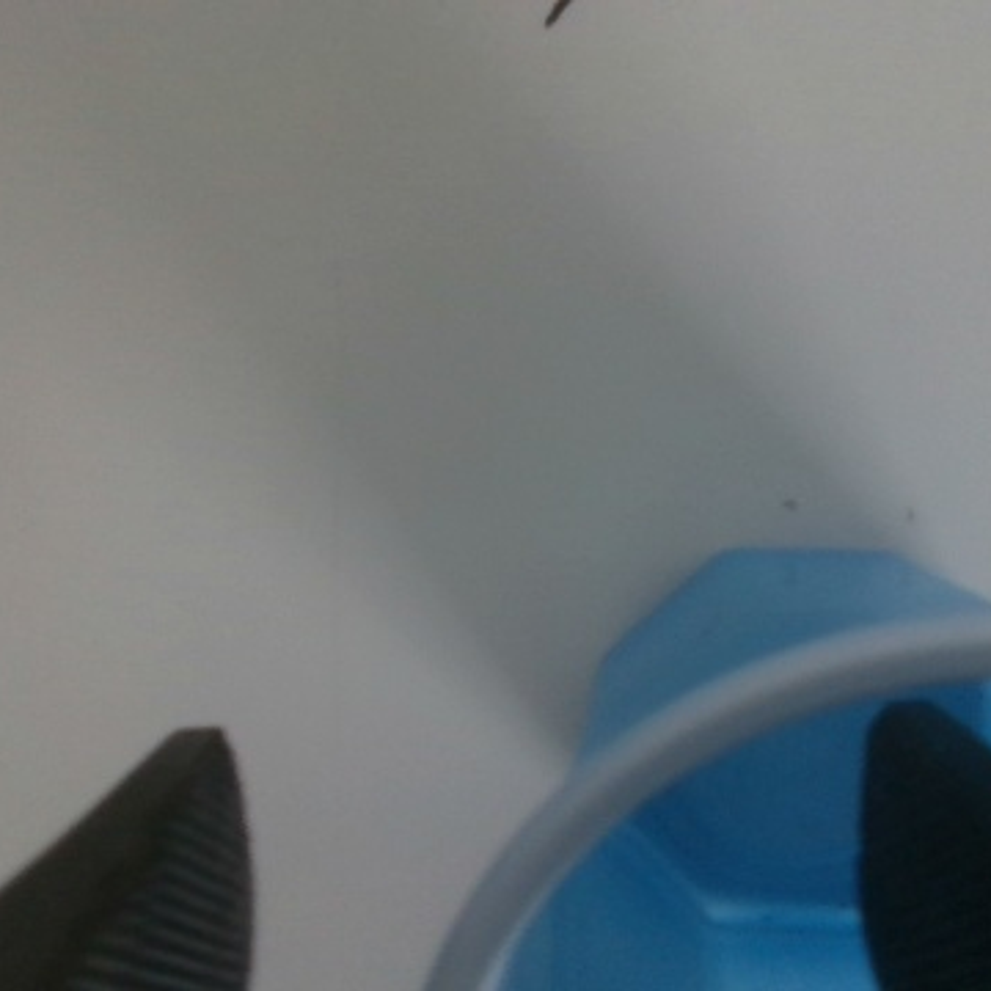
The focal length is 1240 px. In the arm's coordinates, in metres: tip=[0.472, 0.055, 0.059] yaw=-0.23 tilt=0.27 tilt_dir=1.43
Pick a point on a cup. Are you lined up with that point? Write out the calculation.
Cup: at (794, 700)
Going straight down, the gripper lands at: (560, 710)
Gap right in the image ≈ 0.028 m
Gap up in the image ≈ 0.002 m
Image right, in the arm's axes = (cos(yaw), sin(yaw)) = (cos(-0.23), sin(-0.23)) = (0.974, -0.228)
Image up, in the arm's axes = (-sin(yaw), cos(yaw)) = (0.228, 0.974)
Move = gap right · image right + gap up · image up = 0.028 · (0.974, -0.228) + 0.002 · (0.228, 0.974) = (0.028, -0.004) m
Target = tip + move = (0.472, 0.055) + (0.028, -0.004) = (0.500, 0.051) m
Distance to move = √(0.028² + (-0.004)²) = 0.028 m
Lined up (within 0.02 m)? 0.028 ≥ 0.02, so no
